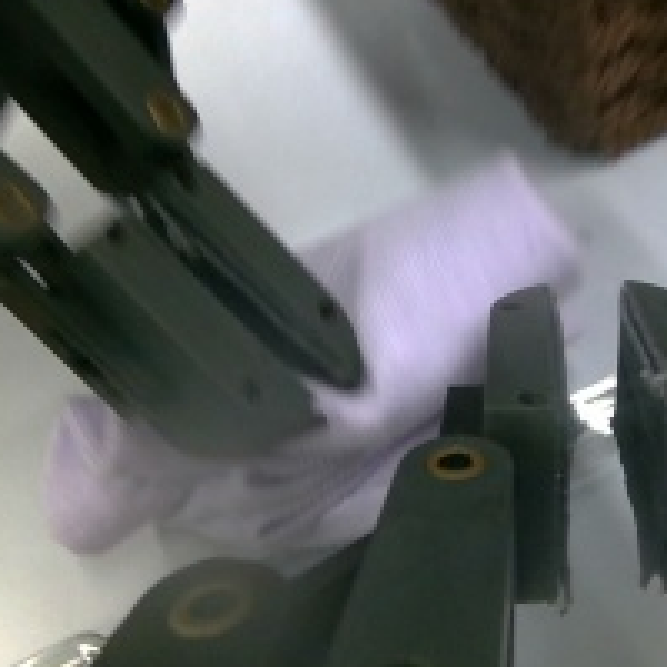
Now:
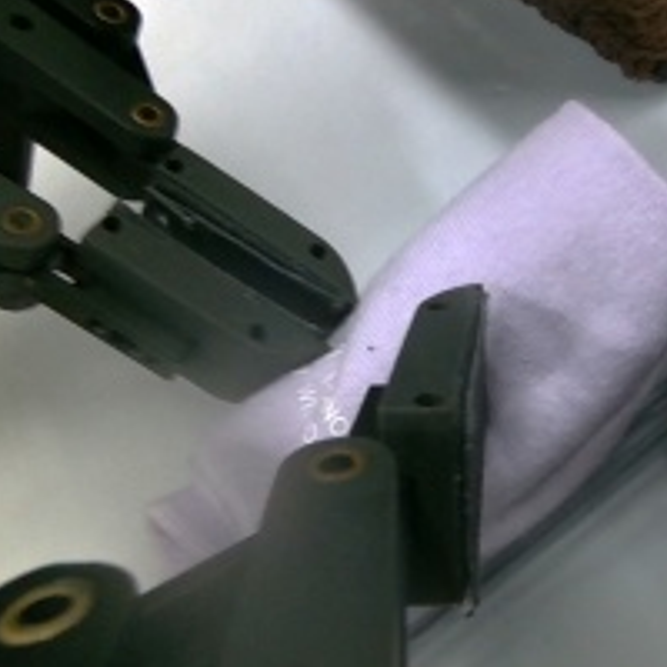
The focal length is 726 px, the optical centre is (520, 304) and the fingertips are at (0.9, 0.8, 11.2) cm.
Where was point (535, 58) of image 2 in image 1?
[472, 101]
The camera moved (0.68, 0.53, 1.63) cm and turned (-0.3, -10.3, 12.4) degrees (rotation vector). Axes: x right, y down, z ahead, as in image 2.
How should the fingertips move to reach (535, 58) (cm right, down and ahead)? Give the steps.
In image 1: (472, 101)
Lens distortion: small
With the camera's turn undone = (472, 101) rotated by (0.3, 10.3, -12.4) degrees = (559, 98)
Shift in y = 98 − 58 = 40 px
Pixels from centre = 98 − 304 = -206 px
Depth = (focal length × move down − pixels from centre × move ahead) / shift = (726 × 0.53 − (-206) × 1.63) / 40 = (384.78 − (-335.78)) / 40 = 720.56 / 40 = 18.0 cm
Right of the camera = (x − centre x) × depth / focal length = (535 − 520) × 18.0 / 726 = 0.4 cm
Down from the camera = (y − centre y) × depth / focal length = (58 − 304) × 18.0 / 726 = -6.1 cm
Offset = (right, down, depth) − fingertips = (0.4, -6.1, 18.0) − (0.9, 0.8, 11.2) = (-0.5, -6.9, 6.8) cm
Between the fingers? no
